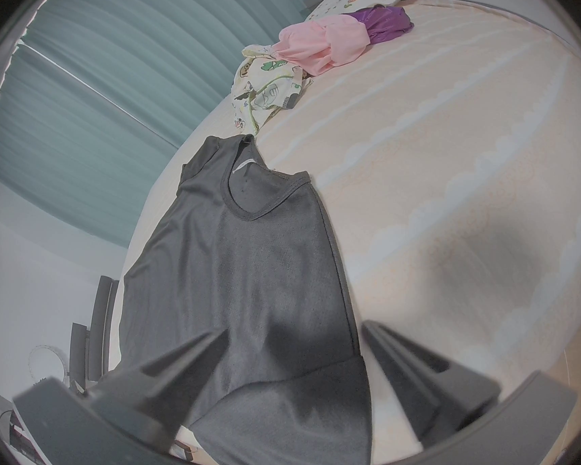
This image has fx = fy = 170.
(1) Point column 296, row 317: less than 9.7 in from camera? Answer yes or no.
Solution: yes
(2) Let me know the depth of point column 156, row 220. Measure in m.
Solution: ~0.474 m
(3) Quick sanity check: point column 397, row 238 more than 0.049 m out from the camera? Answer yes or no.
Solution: yes
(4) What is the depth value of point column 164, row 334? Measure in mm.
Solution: ~182 mm
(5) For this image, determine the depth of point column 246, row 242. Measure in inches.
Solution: ~6.2 in
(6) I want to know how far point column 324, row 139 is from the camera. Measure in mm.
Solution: ~165 mm
